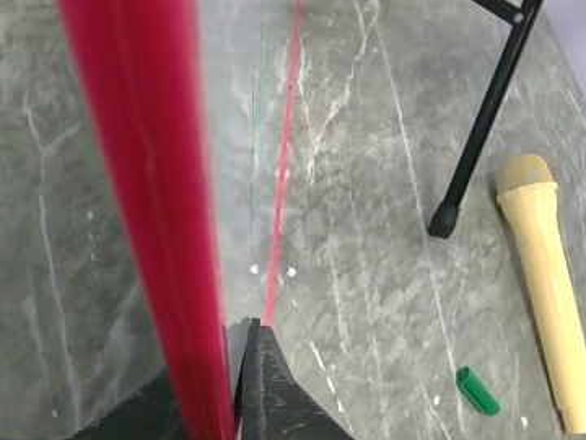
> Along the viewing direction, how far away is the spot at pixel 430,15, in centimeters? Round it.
61 cm
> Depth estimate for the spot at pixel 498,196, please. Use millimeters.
563 mm
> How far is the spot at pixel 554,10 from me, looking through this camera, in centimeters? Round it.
85 cm
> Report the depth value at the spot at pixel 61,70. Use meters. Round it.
0.32 m
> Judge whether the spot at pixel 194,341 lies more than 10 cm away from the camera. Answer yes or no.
No
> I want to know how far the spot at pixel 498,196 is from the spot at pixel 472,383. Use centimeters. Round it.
18 cm
